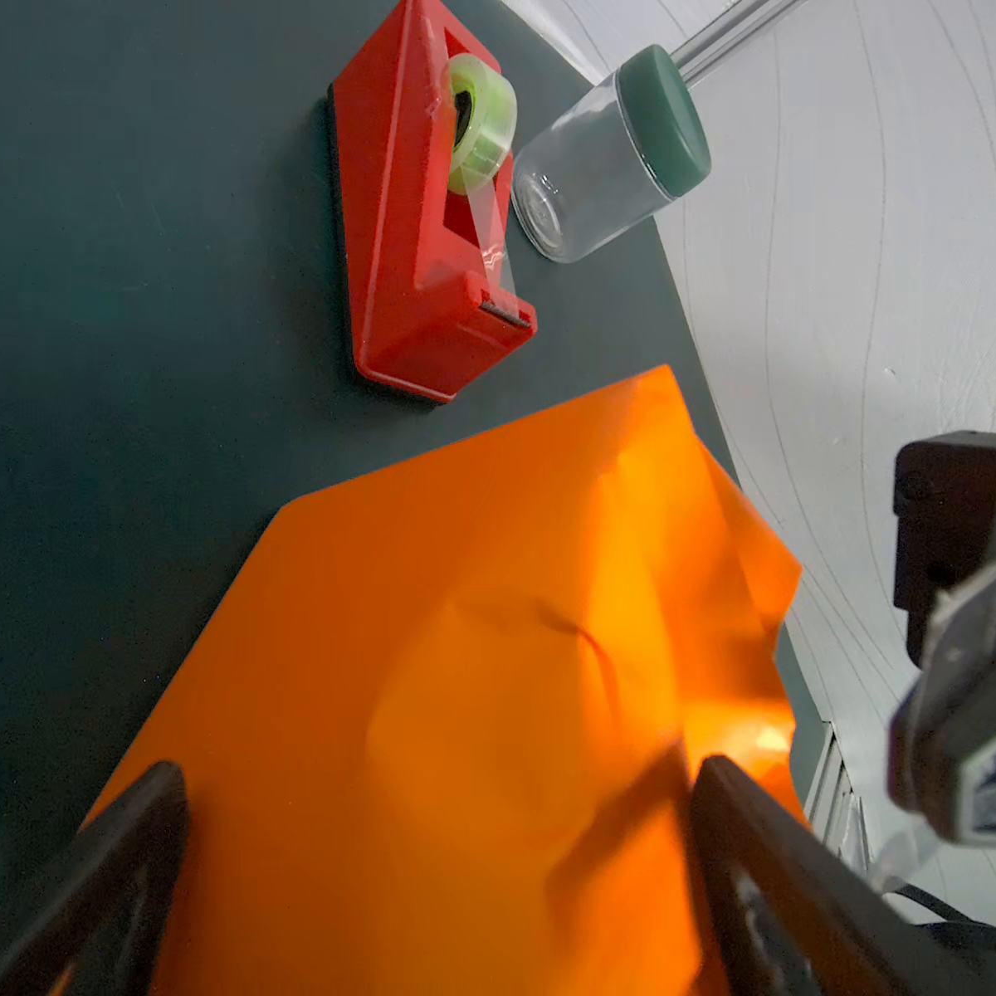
Say the move that gets the fingers lined up with the green-lidded jar near (622, 153). Answer: 0.119 meters right, 0.102 meters up
What's the remaining forward stroke to the green-lidded jar near (622, 153)? Answer: 0.324 meters
Measure the gap from the fingertips to the red tape dispenser near (418, 98). Answer: 0.242 meters
